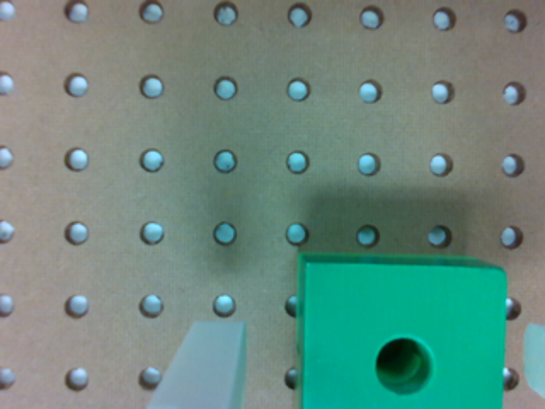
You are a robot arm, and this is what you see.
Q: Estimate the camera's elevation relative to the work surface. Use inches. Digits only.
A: 7.2
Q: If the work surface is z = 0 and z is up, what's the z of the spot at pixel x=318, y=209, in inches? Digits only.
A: 0.0
